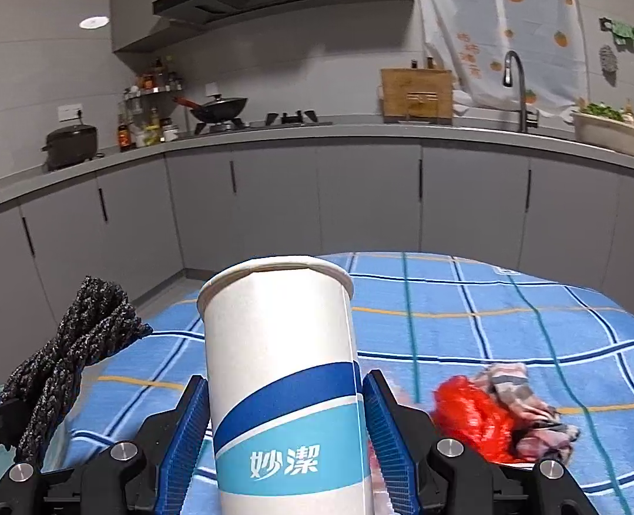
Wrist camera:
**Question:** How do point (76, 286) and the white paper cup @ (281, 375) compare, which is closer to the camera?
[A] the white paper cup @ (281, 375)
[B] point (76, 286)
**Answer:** [A]

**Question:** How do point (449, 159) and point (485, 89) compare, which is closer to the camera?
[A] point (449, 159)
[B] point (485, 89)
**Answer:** [A]

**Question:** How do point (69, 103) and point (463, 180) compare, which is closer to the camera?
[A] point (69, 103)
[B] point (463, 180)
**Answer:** [B]

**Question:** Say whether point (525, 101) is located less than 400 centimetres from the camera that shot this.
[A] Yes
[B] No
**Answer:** [A]

